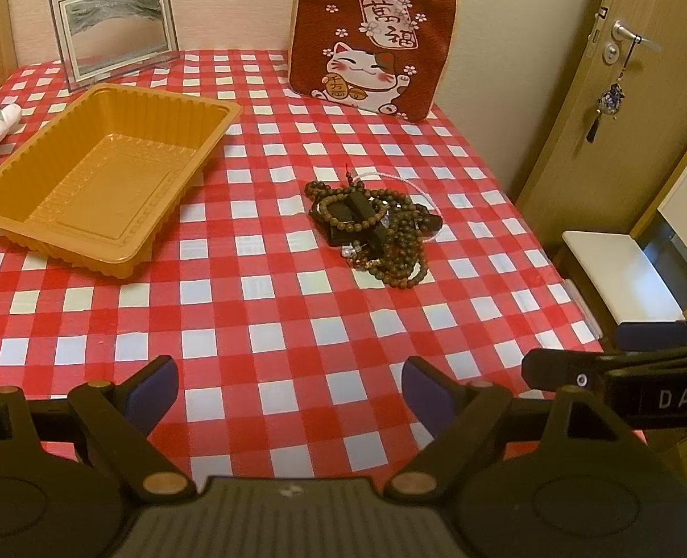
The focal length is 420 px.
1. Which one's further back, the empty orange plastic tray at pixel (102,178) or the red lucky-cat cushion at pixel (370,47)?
the red lucky-cat cushion
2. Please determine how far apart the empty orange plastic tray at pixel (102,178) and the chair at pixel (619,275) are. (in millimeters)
1289 millimeters
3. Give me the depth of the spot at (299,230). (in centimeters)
43.9 centimeters
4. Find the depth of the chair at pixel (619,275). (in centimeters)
107.2 centimeters
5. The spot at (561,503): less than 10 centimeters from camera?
yes
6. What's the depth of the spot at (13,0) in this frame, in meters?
0.494 meters
